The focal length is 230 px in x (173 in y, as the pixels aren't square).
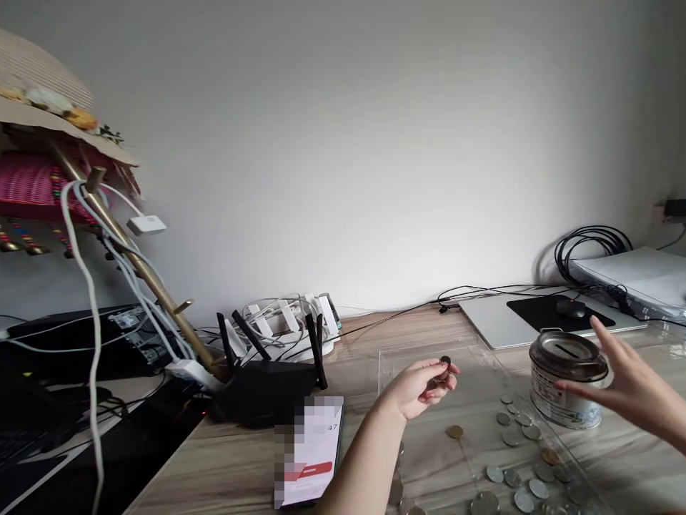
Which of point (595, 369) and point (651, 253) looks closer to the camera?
point (595, 369)

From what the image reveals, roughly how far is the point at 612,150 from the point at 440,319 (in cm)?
84.2

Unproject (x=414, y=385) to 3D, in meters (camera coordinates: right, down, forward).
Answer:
(0.100, 0.236, 0.301)

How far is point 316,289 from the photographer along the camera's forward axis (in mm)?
878

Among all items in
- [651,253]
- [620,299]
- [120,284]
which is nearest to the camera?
[620,299]

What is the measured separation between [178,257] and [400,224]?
2.791 ft

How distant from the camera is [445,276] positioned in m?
0.718

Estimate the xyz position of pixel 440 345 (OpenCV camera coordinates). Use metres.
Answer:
(0.242, 0.292, 0.520)

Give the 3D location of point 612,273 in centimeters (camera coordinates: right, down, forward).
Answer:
(79.5, 6.4, 50.5)

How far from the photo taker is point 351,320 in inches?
31.03

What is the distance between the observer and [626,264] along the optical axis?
517 mm

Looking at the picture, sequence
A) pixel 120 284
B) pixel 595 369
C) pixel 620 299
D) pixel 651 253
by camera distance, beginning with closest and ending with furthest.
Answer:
pixel 595 369, pixel 620 299, pixel 651 253, pixel 120 284

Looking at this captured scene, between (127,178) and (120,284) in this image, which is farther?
(120,284)

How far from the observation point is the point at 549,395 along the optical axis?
27.3 cm

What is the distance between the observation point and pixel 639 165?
47.4cm

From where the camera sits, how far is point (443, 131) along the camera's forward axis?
55.6 centimetres

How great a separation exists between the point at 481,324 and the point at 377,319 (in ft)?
1.077

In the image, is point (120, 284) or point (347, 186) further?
point (120, 284)

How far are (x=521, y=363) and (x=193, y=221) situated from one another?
117.0 cm

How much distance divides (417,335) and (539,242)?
57.0cm

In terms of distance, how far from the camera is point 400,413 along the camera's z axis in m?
0.290

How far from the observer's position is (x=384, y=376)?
47.5cm

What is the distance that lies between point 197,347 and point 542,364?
85.9 centimetres
